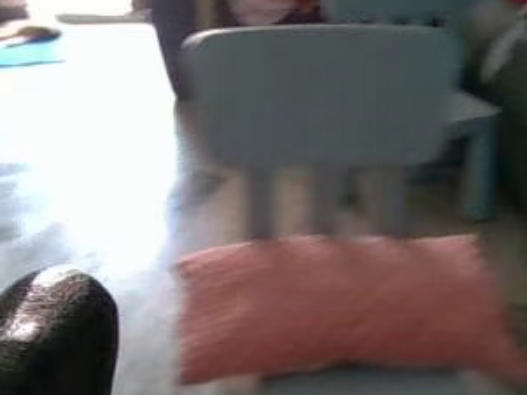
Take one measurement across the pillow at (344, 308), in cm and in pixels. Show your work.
Real size ≈ 41.6 cm
Endpoints: (183, 310), (503, 307)
Apparent size = √((503 − 183)² + (310 − 307)²) = 320 px
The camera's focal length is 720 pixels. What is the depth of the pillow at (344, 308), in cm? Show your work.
Distance from the camera = focal length × real size / apparent size = 720 × 41.6 / 320 = 93.6 cm
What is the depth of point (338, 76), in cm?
97.3
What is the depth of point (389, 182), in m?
1.04
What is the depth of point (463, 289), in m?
0.94
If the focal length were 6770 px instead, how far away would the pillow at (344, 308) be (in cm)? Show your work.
Distance from the camera = focal length × real size / apparent size = 6770 × 41.6 / 320 = 880.1 cm
